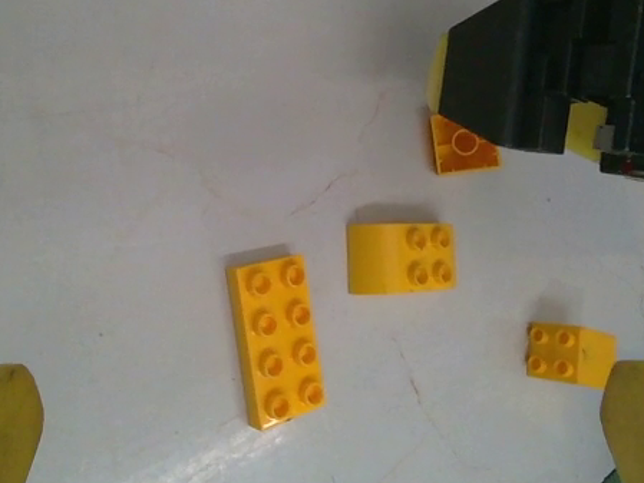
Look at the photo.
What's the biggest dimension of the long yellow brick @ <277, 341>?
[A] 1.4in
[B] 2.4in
[B] 2.4in
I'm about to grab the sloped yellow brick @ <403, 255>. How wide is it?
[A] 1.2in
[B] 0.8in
[A] 1.2in
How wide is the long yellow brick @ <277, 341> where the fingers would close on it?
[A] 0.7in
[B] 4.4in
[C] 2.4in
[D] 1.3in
[D] 1.3in
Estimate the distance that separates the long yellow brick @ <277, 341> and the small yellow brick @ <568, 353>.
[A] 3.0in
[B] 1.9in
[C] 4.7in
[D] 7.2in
[D] 7.2in
